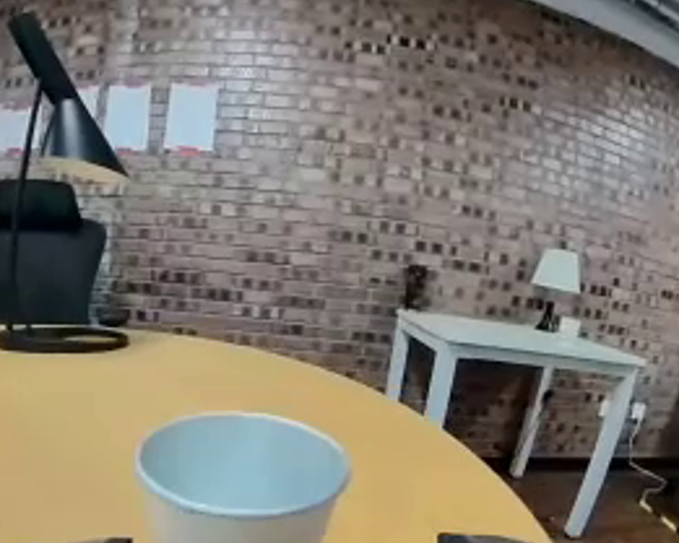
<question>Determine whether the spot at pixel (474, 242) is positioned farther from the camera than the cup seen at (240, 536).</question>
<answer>yes</answer>
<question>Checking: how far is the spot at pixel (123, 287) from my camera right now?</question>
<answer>5.0 ft</answer>
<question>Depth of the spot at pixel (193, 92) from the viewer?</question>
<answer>5.1 ft</answer>
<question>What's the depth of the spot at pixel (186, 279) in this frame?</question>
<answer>5.2 ft</answer>
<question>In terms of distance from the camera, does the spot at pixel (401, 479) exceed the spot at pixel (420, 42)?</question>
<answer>no</answer>
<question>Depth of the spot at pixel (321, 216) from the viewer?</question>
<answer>5.4 ft</answer>
